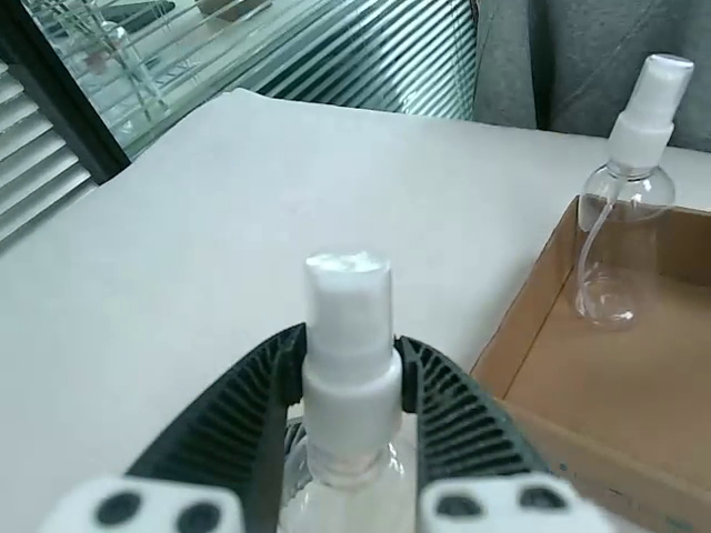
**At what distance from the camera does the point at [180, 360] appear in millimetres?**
About 368 millimeters.

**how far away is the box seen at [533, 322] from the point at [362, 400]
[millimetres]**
About 193 millimeters.

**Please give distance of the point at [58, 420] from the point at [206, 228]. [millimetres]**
About 196 millimeters.

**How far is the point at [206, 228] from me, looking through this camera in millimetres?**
About 468 millimeters.

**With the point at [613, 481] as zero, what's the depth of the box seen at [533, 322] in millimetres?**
About 81 millimeters.

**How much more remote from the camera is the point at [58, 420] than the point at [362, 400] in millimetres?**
About 232 millimeters.

